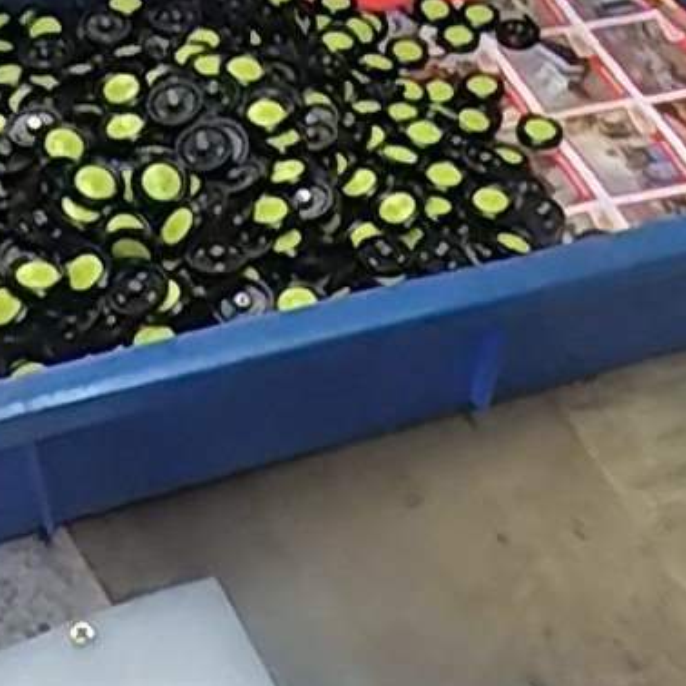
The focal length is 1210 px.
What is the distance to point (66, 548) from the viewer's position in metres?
0.374

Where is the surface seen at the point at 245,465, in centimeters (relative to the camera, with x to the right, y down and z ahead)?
(-3.2, 4.0, 39.2)

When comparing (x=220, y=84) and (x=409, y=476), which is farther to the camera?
(x=220, y=84)

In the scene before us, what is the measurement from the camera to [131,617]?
13.71 inches

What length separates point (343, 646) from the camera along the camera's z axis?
1.165ft

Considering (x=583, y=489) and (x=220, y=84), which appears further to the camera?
(x=220, y=84)

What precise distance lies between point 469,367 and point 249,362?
86mm

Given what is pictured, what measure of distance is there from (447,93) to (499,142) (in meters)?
0.035

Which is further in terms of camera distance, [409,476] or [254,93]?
[254,93]

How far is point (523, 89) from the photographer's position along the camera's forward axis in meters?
0.533

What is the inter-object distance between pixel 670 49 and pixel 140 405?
339 mm

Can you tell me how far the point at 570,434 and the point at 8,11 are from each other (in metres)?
0.289

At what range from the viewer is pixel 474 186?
0.462 metres

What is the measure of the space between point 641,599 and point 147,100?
24.4 centimetres

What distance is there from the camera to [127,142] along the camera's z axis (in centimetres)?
43.5

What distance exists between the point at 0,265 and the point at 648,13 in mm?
333

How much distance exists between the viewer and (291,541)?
0.380 metres

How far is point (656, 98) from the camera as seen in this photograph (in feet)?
1.754

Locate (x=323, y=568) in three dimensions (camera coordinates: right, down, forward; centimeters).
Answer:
(-0.6, 7.1, 37.4)

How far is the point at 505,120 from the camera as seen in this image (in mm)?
514

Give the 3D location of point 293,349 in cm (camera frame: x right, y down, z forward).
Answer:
(-1.4, 0.2, 33.5)
